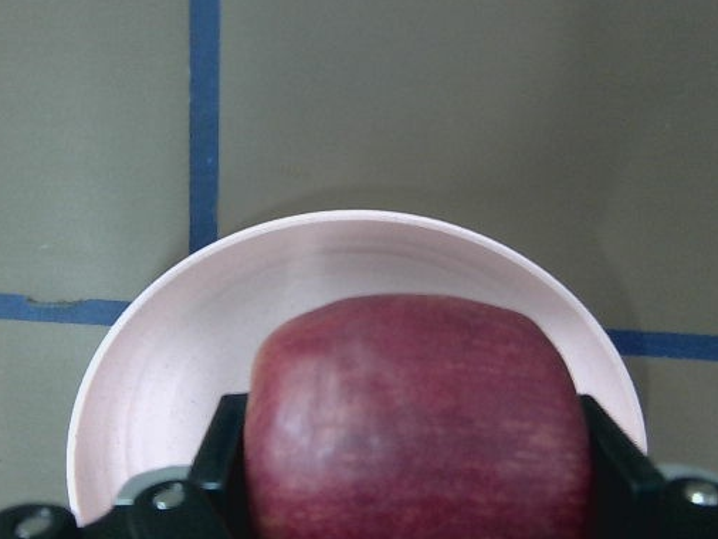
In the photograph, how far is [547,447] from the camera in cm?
12.6

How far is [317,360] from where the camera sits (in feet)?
0.443

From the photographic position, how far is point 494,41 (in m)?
0.215

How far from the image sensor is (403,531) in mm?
119

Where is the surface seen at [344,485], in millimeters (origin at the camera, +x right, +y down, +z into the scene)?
(-3, 39, 120)

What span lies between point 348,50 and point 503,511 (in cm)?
15.3

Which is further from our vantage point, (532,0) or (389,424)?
(532,0)

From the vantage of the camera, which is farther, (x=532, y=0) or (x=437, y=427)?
(x=532, y=0)

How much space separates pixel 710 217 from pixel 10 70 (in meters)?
0.243

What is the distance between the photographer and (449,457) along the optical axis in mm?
124

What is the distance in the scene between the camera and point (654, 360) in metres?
0.245

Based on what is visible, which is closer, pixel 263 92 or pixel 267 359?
pixel 267 359

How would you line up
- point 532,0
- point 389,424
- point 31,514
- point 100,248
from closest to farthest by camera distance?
1. point 31,514
2. point 389,424
3. point 532,0
4. point 100,248

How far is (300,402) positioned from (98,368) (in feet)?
0.376

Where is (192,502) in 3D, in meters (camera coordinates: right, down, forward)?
(-0.027, 0.038, 0.107)

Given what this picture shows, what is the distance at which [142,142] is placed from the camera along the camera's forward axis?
0.740 ft

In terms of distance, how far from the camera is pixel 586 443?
13.0cm

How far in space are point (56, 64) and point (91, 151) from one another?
1.17 inches

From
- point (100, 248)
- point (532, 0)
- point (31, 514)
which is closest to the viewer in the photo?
point (31, 514)

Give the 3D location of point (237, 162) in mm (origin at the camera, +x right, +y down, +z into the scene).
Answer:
(-41, -37, 227)

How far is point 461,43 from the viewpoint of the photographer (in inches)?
8.49

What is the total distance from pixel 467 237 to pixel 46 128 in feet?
0.479

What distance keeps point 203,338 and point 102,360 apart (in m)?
0.034
